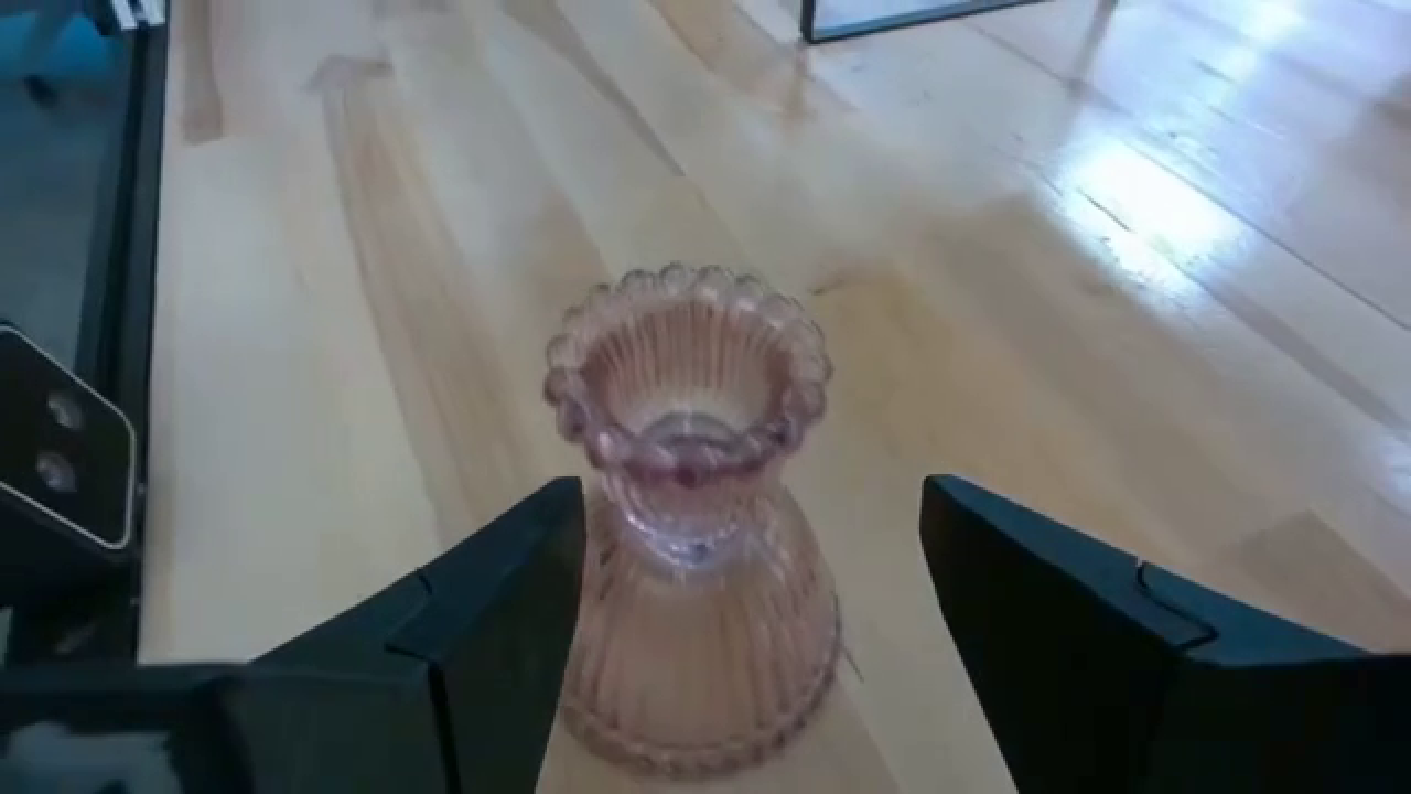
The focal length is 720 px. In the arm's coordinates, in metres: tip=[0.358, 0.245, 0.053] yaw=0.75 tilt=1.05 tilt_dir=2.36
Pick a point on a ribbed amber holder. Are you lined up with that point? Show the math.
Ribbed amber holder: at (688, 360)
Spot straight below the gripper: (771, 513)
Offset right in the image ≈ -0.011 m
Offset up in the image ≈ 0.019 m
Image right, in the arm's axes = (cos(yaw), sin(yaw)) = (cos(0.75), sin(0.75)) = (0.732, 0.682)
Image up, in the arm's axes = (-sin(yaw), cos(yaw)) = (-0.682, 0.732)
Move = offset right × image right + offset up × image up = -0.011 × (0.732, 0.682) + 0.019 × (-0.682, 0.732) = (-0.021, 0.006) m
Target = tip + move = (0.358, 0.245) + (-0.021, 0.006) = (0.337, 0.251) m
Distance to move = √((-0.021)² + 0.006²) = 0.022 m
Lined up (within 0.02 m)? 0.022 ≥ 0.02, so no
